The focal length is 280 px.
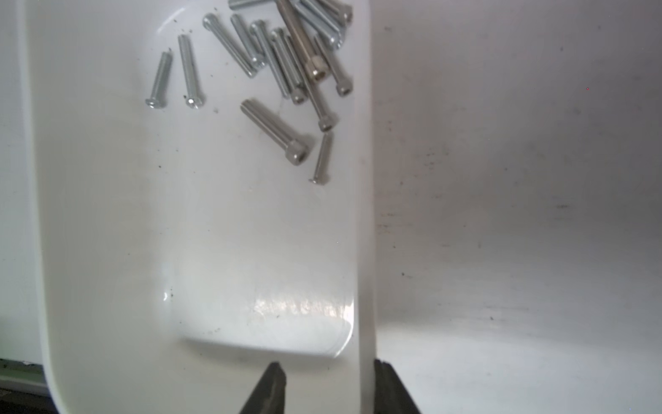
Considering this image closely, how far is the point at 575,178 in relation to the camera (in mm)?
138

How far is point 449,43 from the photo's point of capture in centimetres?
14.7

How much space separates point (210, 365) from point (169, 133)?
13.5 centimetres

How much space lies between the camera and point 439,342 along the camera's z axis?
0.15 m

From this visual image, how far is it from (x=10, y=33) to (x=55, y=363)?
24.1cm

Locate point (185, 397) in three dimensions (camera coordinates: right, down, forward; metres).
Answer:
(-0.079, 0.096, 0.147)

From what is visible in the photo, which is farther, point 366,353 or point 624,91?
point 624,91

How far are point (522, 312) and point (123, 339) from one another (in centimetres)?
21.2

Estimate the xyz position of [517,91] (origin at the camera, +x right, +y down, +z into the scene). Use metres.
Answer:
(0.089, -0.051, 0.142)

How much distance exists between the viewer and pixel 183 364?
0.16 metres

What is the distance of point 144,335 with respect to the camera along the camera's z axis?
162mm

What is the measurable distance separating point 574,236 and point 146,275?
0.768 feet

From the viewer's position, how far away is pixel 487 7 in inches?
5.65

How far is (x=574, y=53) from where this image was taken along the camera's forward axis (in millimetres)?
137

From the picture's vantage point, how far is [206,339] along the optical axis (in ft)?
0.56

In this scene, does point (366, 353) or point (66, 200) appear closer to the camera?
point (366, 353)

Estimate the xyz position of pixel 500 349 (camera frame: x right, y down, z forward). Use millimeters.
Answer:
(86, 68, 146)

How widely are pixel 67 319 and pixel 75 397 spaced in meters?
0.03

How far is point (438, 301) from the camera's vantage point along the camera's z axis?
0.15m

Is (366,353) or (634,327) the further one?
(634,327)

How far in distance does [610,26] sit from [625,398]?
0.527ft
